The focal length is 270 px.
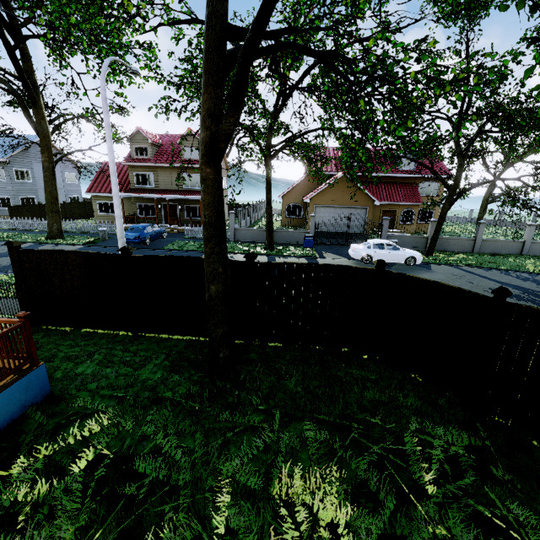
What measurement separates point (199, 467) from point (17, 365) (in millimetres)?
3818

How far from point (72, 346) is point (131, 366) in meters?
2.13

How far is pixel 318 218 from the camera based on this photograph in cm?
2652

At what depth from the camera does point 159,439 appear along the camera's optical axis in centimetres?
454

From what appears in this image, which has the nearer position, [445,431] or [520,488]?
[520,488]

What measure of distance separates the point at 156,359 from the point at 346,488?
16.4 feet

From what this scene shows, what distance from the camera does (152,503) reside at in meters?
3.94

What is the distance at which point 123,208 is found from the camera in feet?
85.5

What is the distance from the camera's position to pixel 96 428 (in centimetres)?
470

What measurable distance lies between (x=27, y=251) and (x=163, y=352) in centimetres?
482

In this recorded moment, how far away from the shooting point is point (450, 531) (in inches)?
147

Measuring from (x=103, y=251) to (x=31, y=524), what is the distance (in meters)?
17.8

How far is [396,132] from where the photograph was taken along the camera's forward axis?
6211 mm

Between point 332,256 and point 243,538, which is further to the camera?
point 332,256

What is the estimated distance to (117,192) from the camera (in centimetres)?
1037

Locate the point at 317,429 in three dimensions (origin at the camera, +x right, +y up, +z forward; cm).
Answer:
(87, -291, 493)

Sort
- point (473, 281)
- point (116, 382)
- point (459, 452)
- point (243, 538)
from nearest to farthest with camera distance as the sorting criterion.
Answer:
1. point (243, 538)
2. point (459, 452)
3. point (116, 382)
4. point (473, 281)

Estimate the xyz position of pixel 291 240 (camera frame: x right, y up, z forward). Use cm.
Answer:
(182, 254, 2289)

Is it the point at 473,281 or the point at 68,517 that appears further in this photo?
the point at 473,281

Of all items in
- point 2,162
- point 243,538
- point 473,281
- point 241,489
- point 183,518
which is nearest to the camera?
point 243,538

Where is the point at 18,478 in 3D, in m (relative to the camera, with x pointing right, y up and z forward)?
(-3.54, -2.94, 3.80)

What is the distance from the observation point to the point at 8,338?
15.3ft

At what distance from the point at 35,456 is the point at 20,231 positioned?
91.3 feet
